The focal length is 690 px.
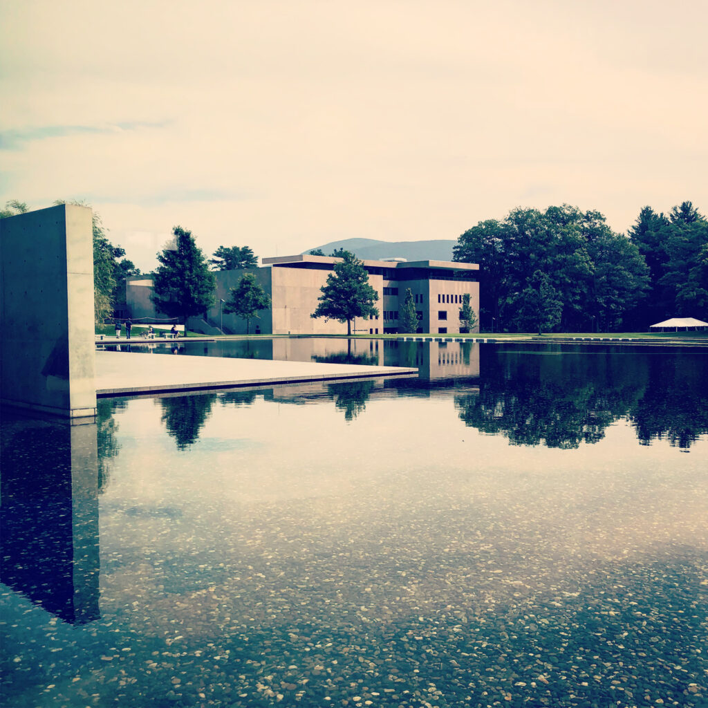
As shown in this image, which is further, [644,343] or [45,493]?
[644,343]

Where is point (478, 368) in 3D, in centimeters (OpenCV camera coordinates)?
(540, 62, 3019)

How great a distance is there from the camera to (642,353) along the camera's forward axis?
142 ft

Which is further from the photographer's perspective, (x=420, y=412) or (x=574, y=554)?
(x=420, y=412)

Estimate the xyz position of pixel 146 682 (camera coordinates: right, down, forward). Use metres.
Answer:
(-1.21, 1.91, 4.03)

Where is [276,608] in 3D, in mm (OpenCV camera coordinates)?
(-556, 1833, 5000)

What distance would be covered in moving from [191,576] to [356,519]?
207 centimetres

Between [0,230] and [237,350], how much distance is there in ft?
108

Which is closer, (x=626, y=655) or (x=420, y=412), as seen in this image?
(x=626, y=655)

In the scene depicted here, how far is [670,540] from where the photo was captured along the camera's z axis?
6516 millimetres

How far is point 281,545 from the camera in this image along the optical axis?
251 inches

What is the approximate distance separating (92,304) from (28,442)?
4.12 m

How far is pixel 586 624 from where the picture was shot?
4750mm

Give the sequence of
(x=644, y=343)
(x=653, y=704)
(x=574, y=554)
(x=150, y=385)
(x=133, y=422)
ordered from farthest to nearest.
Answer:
(x=644, y=343) → (x=150, y=385) → (x=133, y=422) → (x=574, y=554) → (x=653, y=704)

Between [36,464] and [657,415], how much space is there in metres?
12.1

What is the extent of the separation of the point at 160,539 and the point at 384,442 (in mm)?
5670

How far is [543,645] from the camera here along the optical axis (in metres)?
4.46

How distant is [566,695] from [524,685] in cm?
23

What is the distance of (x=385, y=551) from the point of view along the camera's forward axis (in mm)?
6223

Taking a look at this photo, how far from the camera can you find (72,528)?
701cm

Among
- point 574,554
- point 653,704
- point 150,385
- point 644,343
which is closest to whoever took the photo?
point 653,704

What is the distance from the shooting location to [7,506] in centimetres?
782

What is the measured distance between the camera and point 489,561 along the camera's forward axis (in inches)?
235
